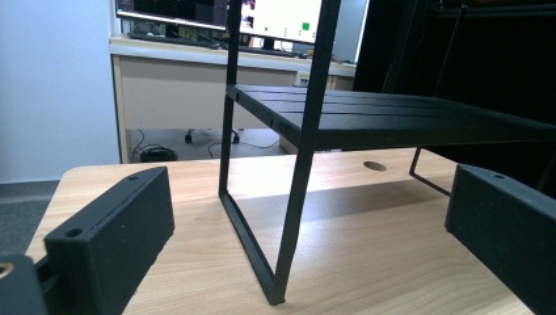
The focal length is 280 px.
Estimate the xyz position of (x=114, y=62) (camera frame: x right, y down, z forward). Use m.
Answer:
(-0.564, -0.329, 0.982)

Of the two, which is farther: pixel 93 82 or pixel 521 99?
pixel 93 82

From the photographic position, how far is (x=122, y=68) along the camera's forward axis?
3.293 feet

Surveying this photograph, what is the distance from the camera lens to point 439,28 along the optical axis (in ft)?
3.137

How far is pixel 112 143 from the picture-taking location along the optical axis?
42.87 inches

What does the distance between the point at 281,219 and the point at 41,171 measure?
3.721 feet

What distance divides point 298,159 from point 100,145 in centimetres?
115.2

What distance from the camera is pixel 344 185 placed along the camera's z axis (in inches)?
15.83

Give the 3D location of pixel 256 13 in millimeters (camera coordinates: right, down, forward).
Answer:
(-85, -602, 1190)

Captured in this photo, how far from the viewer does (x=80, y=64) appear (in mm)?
952

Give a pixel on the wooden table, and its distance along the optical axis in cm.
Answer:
[395,256], 26.4 cm

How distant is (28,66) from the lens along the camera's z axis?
2.935ft

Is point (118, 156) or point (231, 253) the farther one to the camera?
point (118, 156)

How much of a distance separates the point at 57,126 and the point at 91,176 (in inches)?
34.88

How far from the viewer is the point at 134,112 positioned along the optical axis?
1.072 meters

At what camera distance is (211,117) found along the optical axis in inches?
47.29

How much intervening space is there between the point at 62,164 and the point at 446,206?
1227 millimetres

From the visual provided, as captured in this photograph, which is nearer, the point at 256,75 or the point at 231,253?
the point at 231,253
